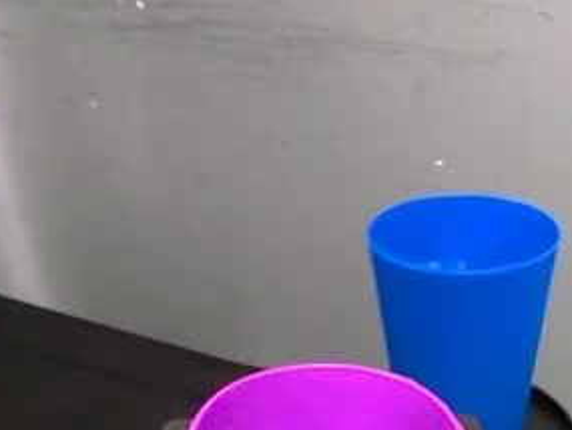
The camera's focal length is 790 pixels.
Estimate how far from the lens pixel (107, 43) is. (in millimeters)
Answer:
845 mm.
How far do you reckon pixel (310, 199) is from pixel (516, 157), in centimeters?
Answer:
21.2 cm.
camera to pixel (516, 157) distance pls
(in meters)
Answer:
0.681 m.
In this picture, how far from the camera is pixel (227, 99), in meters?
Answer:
0.800 m.
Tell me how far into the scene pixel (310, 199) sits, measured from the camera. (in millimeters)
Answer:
799 mm.
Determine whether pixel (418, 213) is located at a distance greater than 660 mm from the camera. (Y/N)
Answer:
N.
